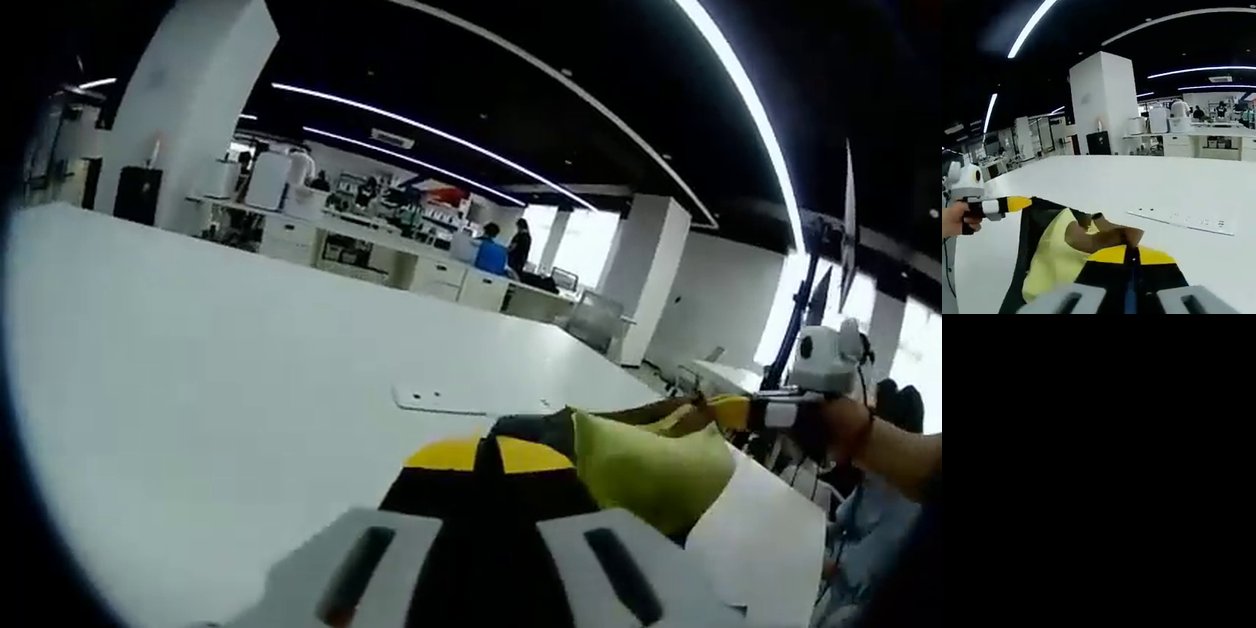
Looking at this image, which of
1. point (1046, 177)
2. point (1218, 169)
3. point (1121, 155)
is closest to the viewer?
point (1218, 169)

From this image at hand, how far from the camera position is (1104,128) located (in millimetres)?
2732

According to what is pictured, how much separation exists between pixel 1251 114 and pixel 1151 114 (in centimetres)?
409.0

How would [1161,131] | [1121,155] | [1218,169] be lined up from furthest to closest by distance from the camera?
[1161,131] → [1121,155] → [1218,169]

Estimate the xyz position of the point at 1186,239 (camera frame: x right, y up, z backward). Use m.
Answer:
(0.182, -0.178, -0.270)

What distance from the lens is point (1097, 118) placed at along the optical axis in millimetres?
2791

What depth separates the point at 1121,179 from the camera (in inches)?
28.28

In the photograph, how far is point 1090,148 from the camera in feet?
9.21

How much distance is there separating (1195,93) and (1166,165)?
21.129 feet

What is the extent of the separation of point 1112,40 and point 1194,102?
184.61 inches

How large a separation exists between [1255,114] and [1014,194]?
19.586 feet

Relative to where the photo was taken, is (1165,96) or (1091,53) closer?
(1091,53)

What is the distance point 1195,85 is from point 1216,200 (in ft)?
20.73

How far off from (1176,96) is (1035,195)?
6460mm

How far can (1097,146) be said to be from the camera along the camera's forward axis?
8.824 ft

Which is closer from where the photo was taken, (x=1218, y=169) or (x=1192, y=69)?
(x=1218, y=169)

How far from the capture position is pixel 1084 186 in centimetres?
71.3

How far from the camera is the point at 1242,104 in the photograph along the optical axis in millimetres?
3439

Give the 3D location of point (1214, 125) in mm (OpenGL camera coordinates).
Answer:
(3103, 977, -3464)

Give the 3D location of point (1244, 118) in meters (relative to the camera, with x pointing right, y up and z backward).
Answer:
(4.507, 1.399, -3.369)

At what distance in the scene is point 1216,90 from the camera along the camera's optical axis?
15.093 ft

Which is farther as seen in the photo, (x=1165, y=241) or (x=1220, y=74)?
(x=1220, y=74)

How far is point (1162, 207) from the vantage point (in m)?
0.42
